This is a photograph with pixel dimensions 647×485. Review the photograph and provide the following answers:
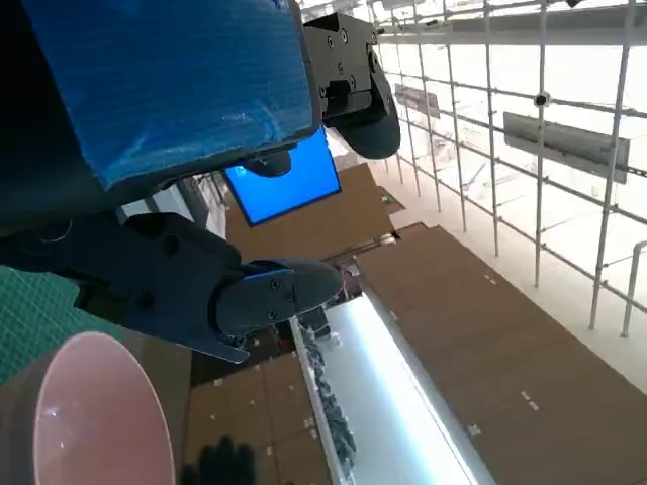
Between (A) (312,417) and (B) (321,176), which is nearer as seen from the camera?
(B) (321,176)

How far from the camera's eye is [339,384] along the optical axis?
253.4cm

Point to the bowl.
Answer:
(92, 414)

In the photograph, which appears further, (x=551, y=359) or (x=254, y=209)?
(x=551, y=359)

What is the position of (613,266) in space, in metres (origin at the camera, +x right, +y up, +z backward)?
(2.177, -0.159, -2.936)

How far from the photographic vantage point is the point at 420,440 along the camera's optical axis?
84.10 inches

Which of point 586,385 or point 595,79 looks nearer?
point 586,385

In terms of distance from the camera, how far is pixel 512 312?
2460 millimetres

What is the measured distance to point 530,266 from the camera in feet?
11.817

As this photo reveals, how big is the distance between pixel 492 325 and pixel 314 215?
131.1cm

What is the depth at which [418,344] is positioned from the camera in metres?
2.455

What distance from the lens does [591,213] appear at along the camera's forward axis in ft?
10.057

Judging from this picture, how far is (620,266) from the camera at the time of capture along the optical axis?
288.9 cm

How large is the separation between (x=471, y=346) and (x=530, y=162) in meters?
2.044

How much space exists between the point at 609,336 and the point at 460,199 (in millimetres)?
2132

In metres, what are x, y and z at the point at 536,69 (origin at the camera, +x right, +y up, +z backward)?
(1.781, 1.463, -3.264)

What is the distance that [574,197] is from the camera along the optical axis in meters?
3.199

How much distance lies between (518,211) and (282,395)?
2.840 metres
